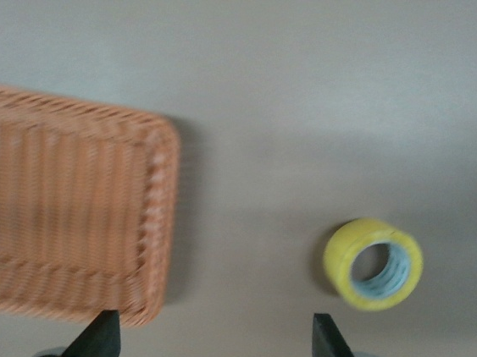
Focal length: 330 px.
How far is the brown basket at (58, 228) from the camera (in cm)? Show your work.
Actual span ≈ 24.3 cm
Edges: (51, 315), (74, 99)
Apparent span = √((74 - 51)² + (315 - 99)²) = 217 px
Distance from the camera = focal length · actual span / apparent span = 330 · 24.3 / 217 = 37.0 cm
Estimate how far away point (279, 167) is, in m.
0.41
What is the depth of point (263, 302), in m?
0.46
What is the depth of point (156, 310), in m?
0.38
